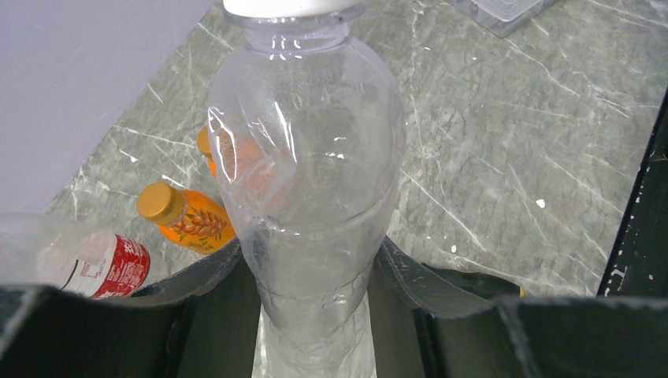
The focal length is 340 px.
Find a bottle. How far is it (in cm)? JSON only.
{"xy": [191, 220], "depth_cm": 36.0}
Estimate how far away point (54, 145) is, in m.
0.51
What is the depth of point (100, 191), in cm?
51.9
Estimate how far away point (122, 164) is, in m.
0.53
